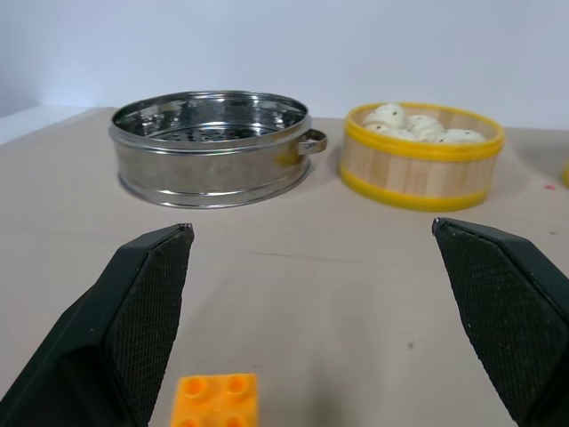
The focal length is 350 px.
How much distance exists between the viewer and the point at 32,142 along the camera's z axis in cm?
52.0

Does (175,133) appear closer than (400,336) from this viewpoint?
No

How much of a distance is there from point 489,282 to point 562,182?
0.441m

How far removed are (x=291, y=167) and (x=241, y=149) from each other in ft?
0.236

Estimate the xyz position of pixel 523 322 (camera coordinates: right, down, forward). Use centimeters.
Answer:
(4.5, 2.0, 6.6)

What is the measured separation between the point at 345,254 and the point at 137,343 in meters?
0.255

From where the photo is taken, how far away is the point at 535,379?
0.063m

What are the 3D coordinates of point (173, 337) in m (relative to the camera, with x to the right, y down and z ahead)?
(-0.027, 0.030, 0.085)

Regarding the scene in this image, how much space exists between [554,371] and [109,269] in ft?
0.272

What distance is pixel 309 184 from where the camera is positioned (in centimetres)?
40.7

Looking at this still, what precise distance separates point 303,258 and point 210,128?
259mm

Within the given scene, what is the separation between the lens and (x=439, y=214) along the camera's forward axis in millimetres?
346

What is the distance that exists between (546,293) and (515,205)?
14.21 inches

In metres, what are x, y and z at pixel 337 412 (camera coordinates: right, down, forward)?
(0.027, 0.099, 0.175)

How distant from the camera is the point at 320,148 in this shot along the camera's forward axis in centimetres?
39.4

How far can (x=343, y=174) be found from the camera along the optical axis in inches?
15.56

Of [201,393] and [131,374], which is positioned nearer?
[131,374]

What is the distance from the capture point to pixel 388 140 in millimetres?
335

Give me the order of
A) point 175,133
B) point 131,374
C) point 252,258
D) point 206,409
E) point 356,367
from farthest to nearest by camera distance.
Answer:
point 175,133 → point 252,258 → point 356,367 → point 206,409 → point 131,374

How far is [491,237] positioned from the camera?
0.077 m

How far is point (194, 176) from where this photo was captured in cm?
32.8

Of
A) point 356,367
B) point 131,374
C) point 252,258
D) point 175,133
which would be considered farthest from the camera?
point 175,133
